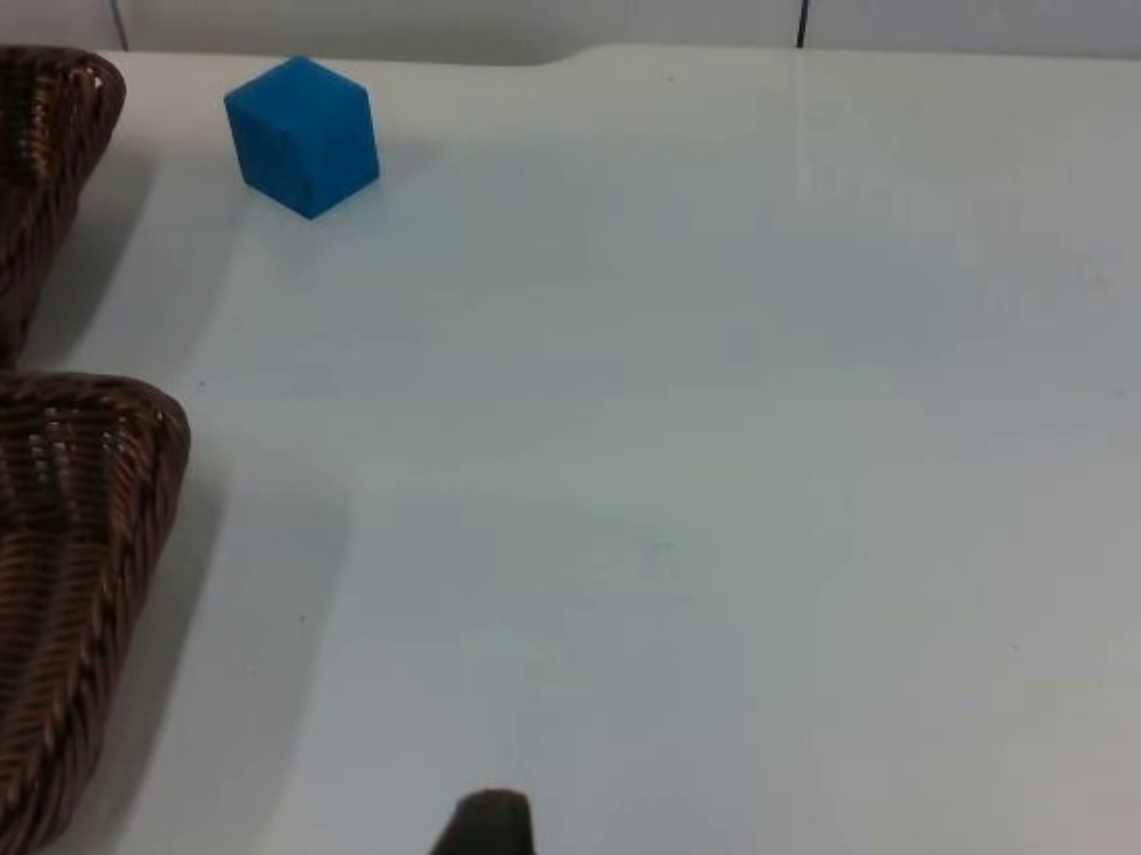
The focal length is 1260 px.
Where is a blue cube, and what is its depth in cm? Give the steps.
Location: (299, 123)
Edges: (241, 169), (369, 105)
Size in pixels = sqrt((369 - 241)^2 + (169 - 105)^2) = 143 px
True size: about 7.2 cm
Depth = focal length * true size / size in pixels = 1260 * 7.2 / 143 = 63.4 cm
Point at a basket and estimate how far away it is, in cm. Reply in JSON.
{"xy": [56, 470], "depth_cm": 47.0}
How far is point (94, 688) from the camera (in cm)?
38.1
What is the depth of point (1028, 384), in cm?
55.3
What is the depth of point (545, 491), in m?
0.513
